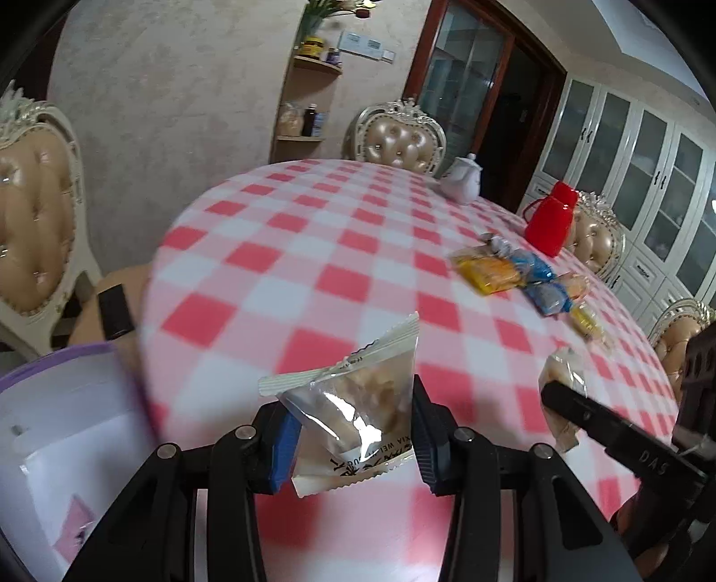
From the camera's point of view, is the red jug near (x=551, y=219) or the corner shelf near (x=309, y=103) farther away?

The corner shelf.

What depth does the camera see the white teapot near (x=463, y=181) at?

70.6 cm.

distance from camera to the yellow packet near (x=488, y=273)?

34.8 cm.

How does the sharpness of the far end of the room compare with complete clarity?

Slightly soft

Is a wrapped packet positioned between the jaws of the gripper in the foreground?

Yes, a wrapped packet is between the gripper's jaws.

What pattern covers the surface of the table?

Red and white checks

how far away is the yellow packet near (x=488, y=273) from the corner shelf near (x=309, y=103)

117.4 cm.

